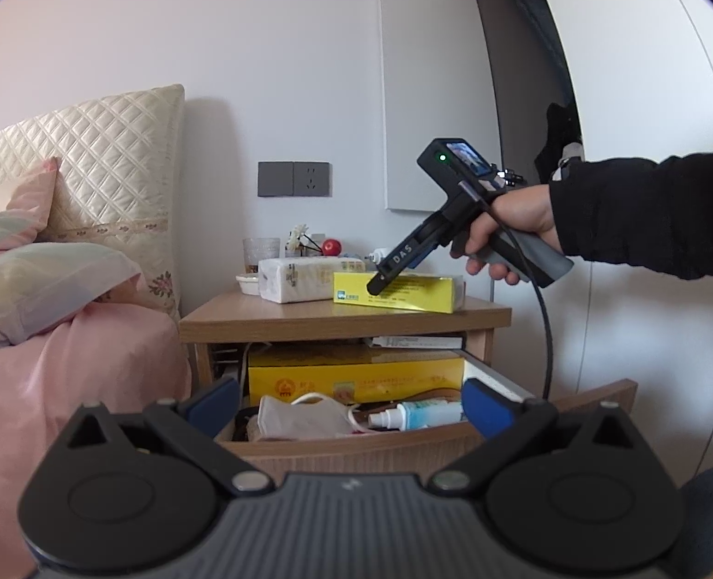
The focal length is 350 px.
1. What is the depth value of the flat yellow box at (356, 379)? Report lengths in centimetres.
38.6 cm
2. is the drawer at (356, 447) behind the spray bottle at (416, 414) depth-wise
no
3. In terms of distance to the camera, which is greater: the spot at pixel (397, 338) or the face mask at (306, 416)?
the spot at pixel (397, 338)
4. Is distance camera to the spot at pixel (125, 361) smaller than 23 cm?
no
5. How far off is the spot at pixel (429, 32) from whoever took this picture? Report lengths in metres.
0.775 m
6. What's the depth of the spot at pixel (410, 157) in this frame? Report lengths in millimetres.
813 mm
